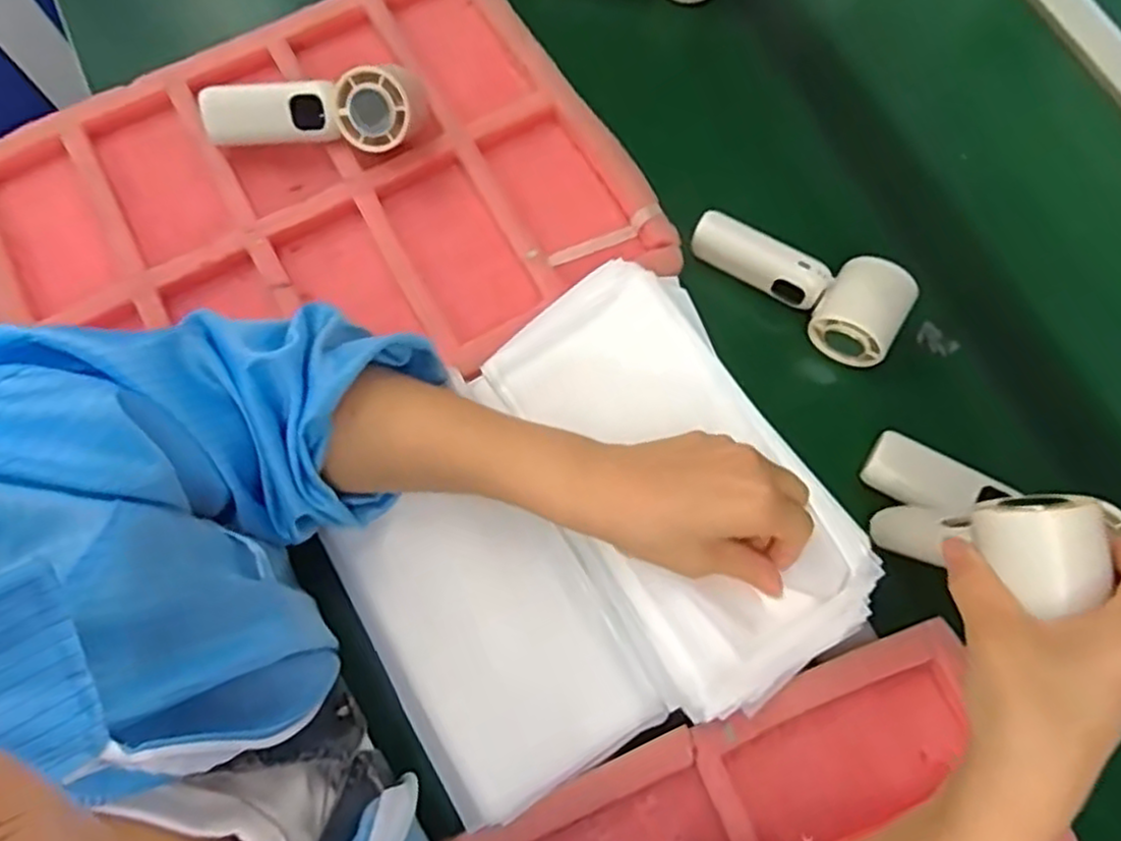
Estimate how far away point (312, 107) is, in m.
0.481
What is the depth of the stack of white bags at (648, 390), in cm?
42.7
